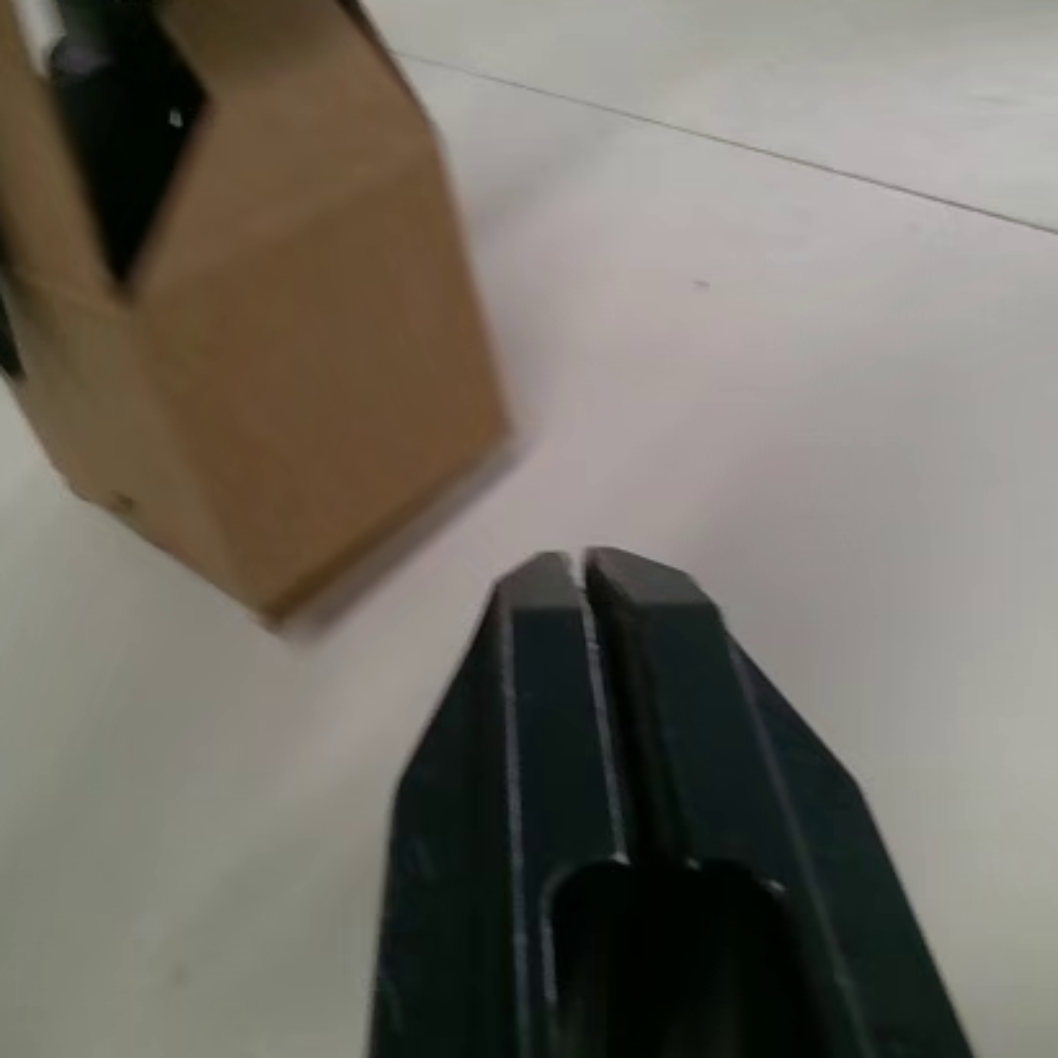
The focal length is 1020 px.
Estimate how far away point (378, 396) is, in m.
0.190
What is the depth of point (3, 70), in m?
0.148
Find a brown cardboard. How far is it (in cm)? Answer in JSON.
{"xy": [274, 388], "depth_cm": 17.5}
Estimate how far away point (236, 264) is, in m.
0.163
